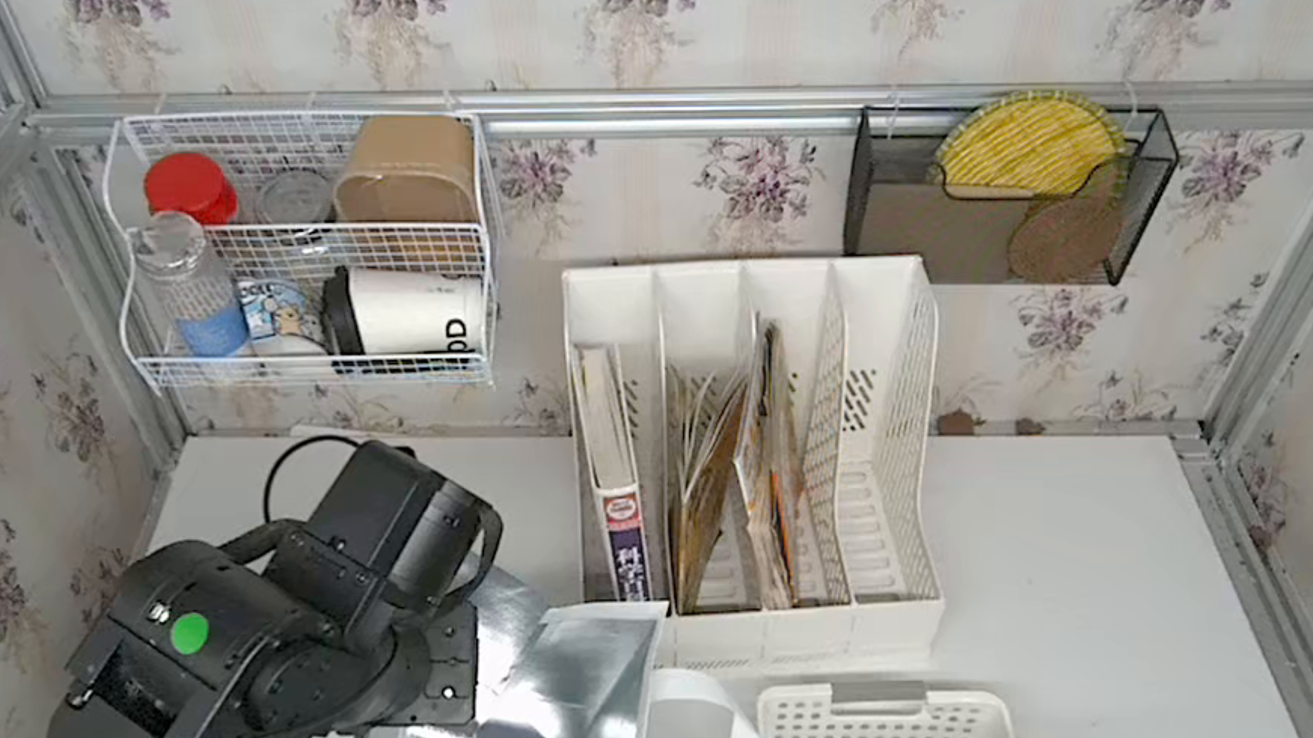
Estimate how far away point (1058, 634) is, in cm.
106.1
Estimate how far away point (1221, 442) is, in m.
1.26
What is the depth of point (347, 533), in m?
0.46
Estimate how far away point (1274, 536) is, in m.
1.19
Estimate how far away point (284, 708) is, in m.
0.40
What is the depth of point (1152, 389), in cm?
124.6
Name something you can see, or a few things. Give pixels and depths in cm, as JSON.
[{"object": "colourful human history book", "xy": [774, 517], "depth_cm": 91.2}]
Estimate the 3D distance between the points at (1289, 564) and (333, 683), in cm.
109.1
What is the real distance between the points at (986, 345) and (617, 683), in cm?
60.1
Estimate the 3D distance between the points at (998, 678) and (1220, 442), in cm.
45.9
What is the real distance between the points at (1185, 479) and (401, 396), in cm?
86.6
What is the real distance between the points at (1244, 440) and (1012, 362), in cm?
29.0
